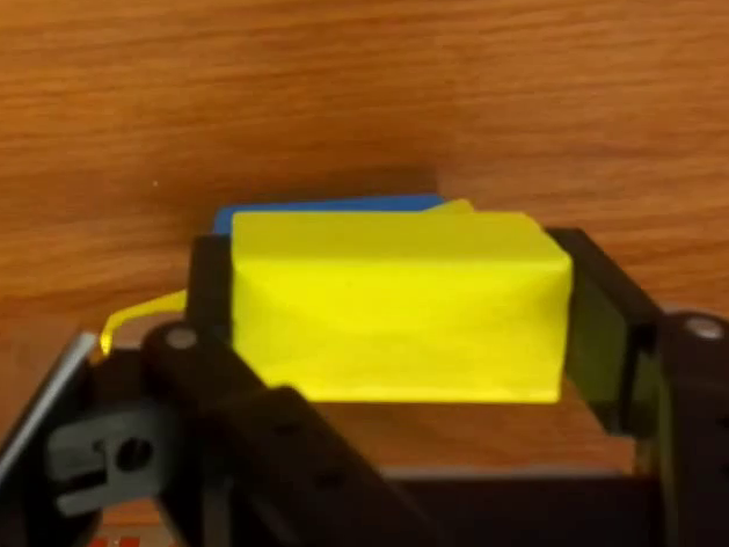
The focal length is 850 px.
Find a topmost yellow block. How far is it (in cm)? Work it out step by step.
Position in the image: (399, 314)
Endpoints: (401, 403), (402, 213)
Apparent span = √((402 − 401)² + (403 − 213)²) = 190 px
Physical span ≈ 3.7 cm
Distance = focal length × physical span / apparent span = 850 × 3.7 / 190 = 16.6 cm
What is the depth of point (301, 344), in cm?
15.5
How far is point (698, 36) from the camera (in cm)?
21.2
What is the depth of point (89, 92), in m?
0.228
